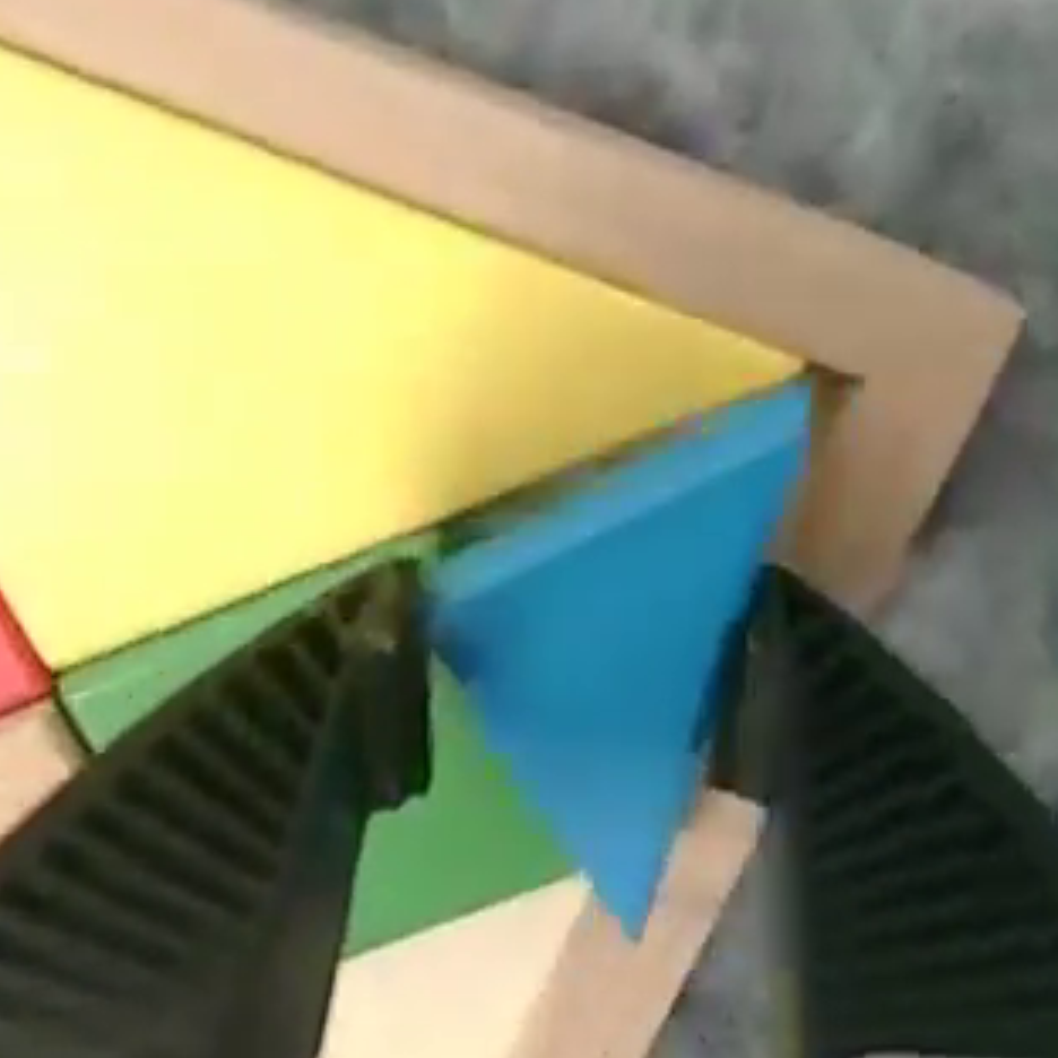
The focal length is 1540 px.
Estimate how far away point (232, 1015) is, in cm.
8.1
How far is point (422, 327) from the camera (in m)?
0.121
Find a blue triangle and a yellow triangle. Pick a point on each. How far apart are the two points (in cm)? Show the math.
Blue triangle: pixel (625, 595), depth: about 11.8 cm
Yellow triangle: pixel (167, 340), depth: about 12.1 cm
Difference across the image: about 4.1 cm
Depth difference = 12.1 - 11.8 = 0.3 cm
Total distance = sqrt(difference across the image^2 + depth difference^2) = sqrt(4.1^2 + 0.3^2) = 4.1 cm
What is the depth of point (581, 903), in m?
0.146
